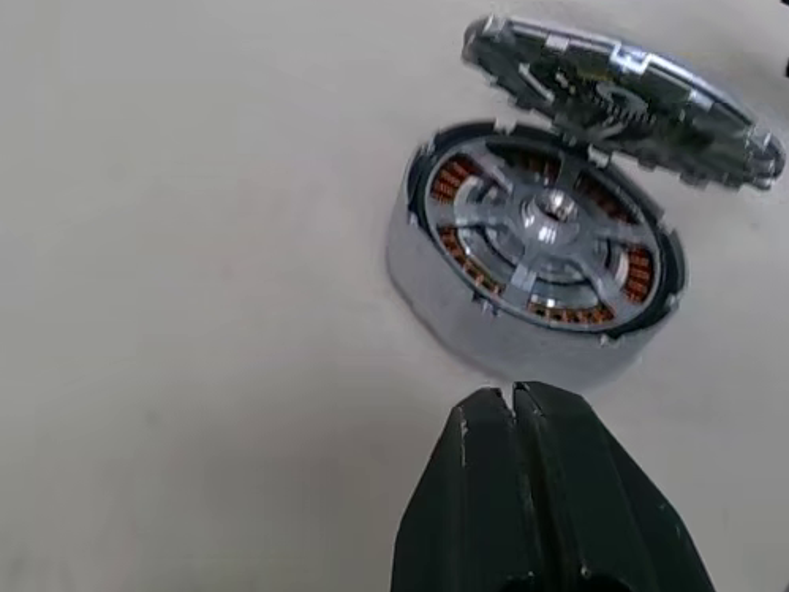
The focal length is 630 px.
From one end to the other, the lid near x=617, y=97 is roughly 83 mm.
Seen from the camera, the lid near x=617, y=97 lies at a depth of 150 mm.
